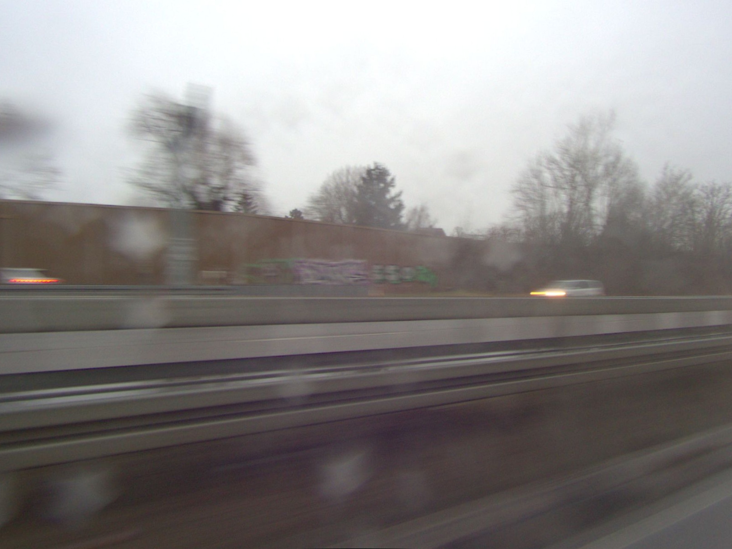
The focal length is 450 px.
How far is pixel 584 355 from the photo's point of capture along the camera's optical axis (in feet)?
14.9

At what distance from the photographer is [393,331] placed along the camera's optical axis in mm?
3647

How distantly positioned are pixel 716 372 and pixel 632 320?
8.08 feet

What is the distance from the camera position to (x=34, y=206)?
24943mm

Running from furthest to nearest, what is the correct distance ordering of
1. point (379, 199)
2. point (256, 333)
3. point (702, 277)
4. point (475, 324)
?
point (379, 199), point (702, 277), point (475, 324), point (256, 333)

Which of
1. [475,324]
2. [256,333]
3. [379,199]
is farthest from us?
[379,199]

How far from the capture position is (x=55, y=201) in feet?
82.5

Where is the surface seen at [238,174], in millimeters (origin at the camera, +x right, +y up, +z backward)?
(-9334, 6998, -32891)

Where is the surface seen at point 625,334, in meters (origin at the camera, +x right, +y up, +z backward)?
(3.60, -0.80, -6.28)

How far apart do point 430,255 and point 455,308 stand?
3410 centimetres

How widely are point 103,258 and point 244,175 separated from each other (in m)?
11.3

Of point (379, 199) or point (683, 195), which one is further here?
point (379, 199)

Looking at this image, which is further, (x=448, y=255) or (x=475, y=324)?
(x=448, y=255)

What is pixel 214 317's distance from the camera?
9.42 ft

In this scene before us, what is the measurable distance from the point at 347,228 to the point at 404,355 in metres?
28.9

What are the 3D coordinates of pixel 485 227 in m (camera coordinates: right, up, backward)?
(10.27, 3.92, -39.01)

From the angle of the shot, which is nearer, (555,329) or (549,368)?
(549,368)

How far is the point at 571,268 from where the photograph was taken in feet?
136

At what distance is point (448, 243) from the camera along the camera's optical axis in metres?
39.1

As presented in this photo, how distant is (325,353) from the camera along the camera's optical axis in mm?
3873

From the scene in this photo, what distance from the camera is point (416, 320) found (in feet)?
12.2

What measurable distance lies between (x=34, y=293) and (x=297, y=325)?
48.1ft

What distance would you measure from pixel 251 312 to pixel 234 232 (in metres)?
25.9
